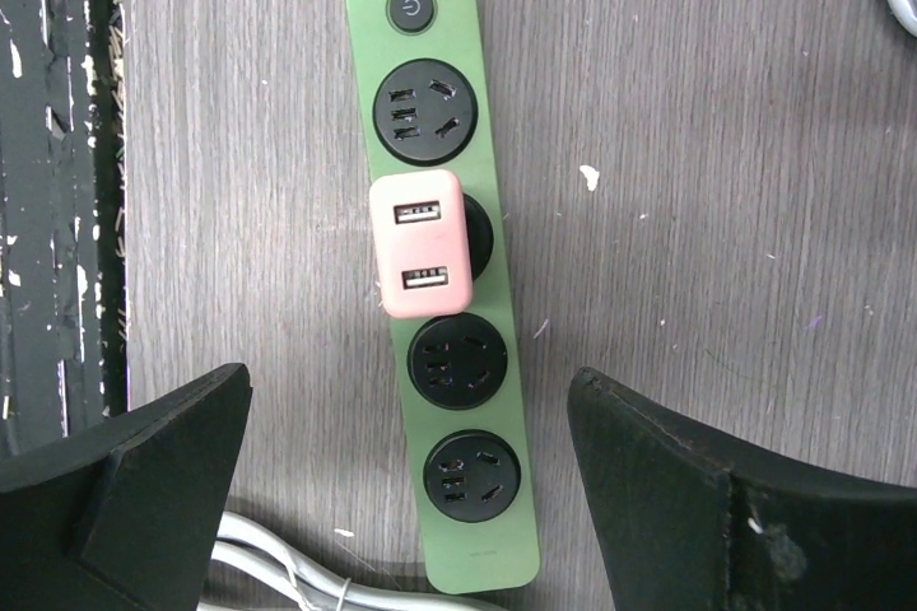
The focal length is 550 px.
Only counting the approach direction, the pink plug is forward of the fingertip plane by 1.5 inches.
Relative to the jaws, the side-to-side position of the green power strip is 1.2 inches right.
